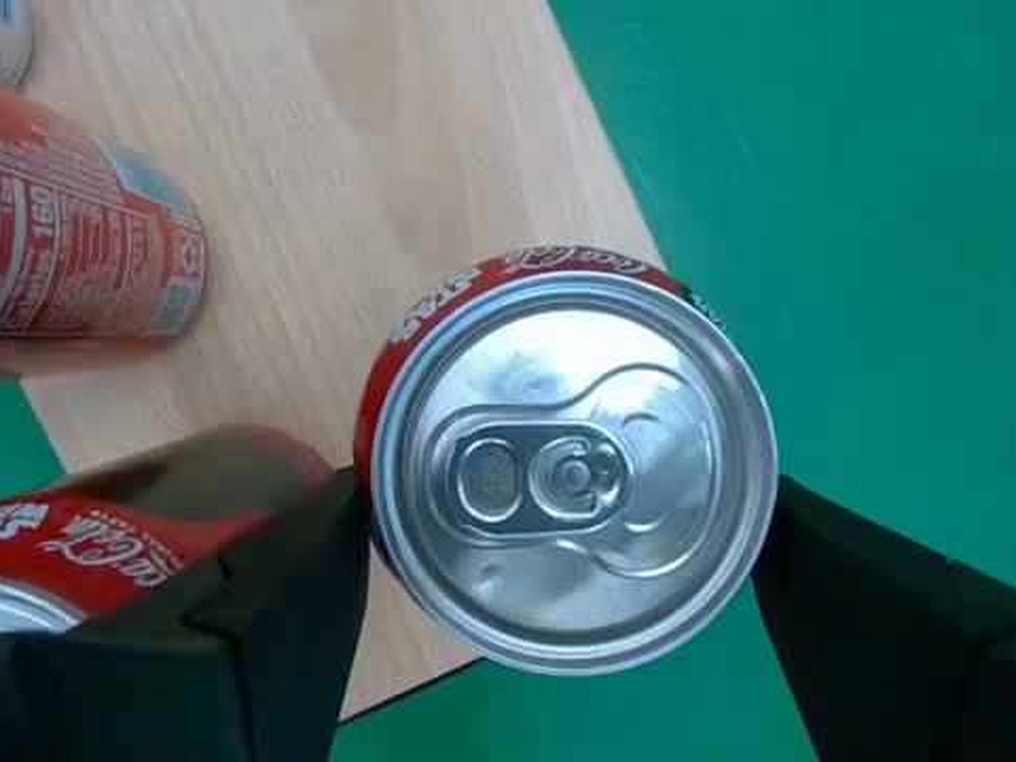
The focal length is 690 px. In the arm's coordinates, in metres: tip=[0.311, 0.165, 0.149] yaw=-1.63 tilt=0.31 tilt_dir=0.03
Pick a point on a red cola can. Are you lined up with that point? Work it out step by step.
Red cola can: at (568, 487)
Spot straight below the gripper: (558, 502)
Offset right in the picture ≈ 0.001 m
Offset up in the picture ≈ 0.005 m
Picture right, in the arm's axes = (cos(yaw), sin(yaw)) = (cos(-1.63), sin(-1.63)) = (-0.059, -0.998)
Picture up, in the arm's axes = (-sin(yaw), cos(yaw)) = (0.998, -0.059)
Move = offset right · picture right + offset up · picture up = 0.001 · (-0.059, -0.998) + 0.005 · (0.998, -0.059) = (0.005, -0.001) m
New position = tip + move = (0.311, 0.165) + (0.005, -0.001) = (0.316, 0.164) m
Distance to move = √(0.005² + (-0.001)²) = 0.005 m
Lined up (within 0.02 m)? 0.005 < 0.02, so yes
